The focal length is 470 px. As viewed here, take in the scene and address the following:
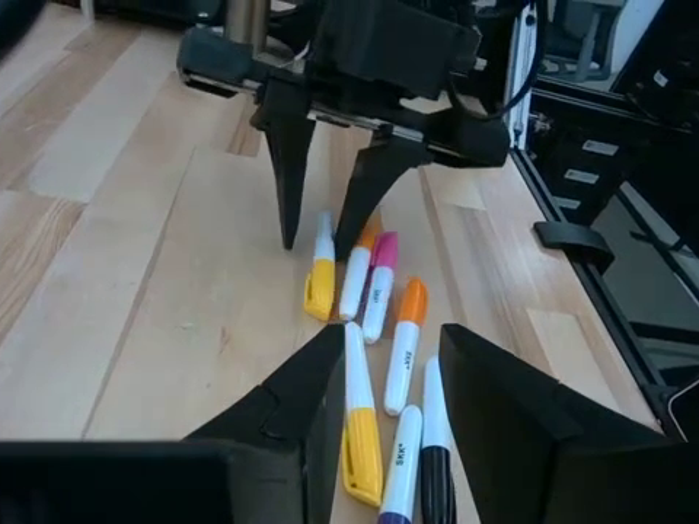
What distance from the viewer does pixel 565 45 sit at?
211.0 centimetres

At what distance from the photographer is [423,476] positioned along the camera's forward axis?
187 millimetres

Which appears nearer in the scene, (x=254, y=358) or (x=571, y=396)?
(x=571, y=396)

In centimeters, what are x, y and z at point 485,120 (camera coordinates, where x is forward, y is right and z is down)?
(27.3, 7.9, -8.2)

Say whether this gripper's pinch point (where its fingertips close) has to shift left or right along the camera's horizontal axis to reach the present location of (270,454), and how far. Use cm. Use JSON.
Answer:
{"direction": "left", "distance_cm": 1.9}

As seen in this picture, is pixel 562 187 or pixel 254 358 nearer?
pixel 254 358

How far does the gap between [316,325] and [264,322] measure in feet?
0.087

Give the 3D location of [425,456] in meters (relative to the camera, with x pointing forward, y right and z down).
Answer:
(0.193, 0.031, 0.080)

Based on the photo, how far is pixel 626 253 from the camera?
2087 mm

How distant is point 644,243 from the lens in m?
2.191

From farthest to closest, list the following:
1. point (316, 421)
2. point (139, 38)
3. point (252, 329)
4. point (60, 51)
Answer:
point (139, 38), point (60, 51), point (252, 329), point (316, 421)

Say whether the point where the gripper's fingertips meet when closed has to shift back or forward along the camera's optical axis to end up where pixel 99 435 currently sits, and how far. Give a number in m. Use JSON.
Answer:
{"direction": "forward", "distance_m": 0.069}

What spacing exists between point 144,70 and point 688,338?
2.023m

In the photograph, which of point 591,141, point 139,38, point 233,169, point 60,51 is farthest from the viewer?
point 591,141

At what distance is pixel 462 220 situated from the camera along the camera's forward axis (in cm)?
34.8

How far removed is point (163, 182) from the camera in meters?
0.299

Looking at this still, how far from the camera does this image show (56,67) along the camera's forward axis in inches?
14.64

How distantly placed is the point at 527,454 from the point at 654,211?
109.46 inches

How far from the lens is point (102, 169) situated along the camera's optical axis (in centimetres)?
29.4

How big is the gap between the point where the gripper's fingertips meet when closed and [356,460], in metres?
0.096

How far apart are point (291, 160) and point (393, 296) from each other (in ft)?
0.312

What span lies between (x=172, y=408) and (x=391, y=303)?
0.417 ft

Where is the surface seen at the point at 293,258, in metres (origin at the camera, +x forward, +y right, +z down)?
(0.275, -0.033, -0.002)

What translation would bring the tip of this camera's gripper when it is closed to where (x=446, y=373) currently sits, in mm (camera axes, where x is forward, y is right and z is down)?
(-9, 10, 4)

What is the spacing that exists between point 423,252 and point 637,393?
0.147 metres

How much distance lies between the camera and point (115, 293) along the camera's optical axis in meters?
0.228

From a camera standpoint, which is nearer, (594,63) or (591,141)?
(591,141)
